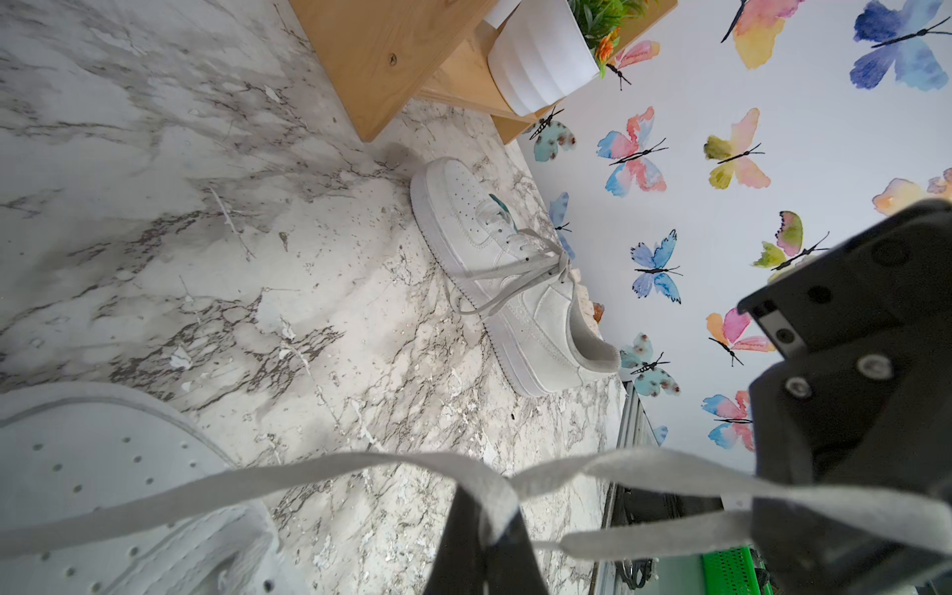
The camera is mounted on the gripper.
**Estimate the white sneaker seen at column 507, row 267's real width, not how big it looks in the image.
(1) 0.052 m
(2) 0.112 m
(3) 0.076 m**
(2) 0.112 m

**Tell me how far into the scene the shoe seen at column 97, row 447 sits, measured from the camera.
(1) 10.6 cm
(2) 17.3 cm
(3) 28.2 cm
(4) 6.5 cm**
(1) 10.6 cm

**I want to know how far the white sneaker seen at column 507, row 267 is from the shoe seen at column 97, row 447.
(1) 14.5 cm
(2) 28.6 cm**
(2) 28.6 cm

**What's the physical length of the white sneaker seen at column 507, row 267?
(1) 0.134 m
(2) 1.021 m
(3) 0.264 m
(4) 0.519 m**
(3) 0.264 m

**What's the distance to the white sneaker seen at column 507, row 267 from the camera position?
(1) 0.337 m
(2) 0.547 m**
(1) 0.337 m

